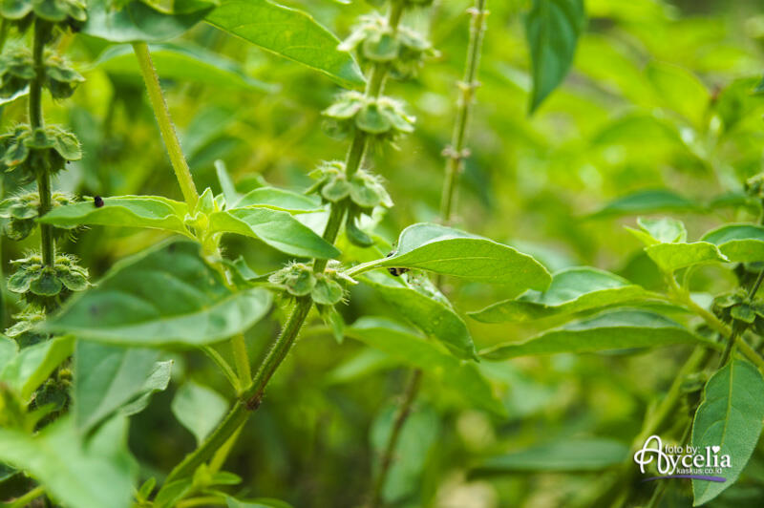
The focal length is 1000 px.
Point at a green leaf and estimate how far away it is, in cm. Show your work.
Pixel: (601, 336)
Opposite edges: (480, 351), (710, 342)
Size in pixels = sqrt((710 - 480)**2 + (351 - 342)**2) = 230 px
Physical size ~ 4.3 cm
Distance = focal length * physical size / size in pixels = 1000 * 4.3 / 230 = 18.7 cm
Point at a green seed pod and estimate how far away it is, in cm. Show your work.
Pixel: (47, 280)
Opposite edges: (8, 282), (87, 278)
Size in pixels = sqrt((87 - 8)**2 + (282 - 278)**2) = 79 px
Physical size ~ 1.3 cm
Distance = focal length * physical size / size in pixels = 1000 * 1.3 / 79 = 16.5 cm
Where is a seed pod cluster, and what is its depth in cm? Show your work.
Pixel: (368, 116)
Opposite edges: (323, 113), (414, 120)
Size in pixels = sqrt((414 - 323)**2 + (120 - 113)**2) = 91 px
Physical size ~ 1.4 cm
Distance = focal length * physical size / size in pixels = 1000 * 1.4 / 91 = 15.4 cm
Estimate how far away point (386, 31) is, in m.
0.15
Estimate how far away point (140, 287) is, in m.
0.14
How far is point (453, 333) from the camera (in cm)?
16.9
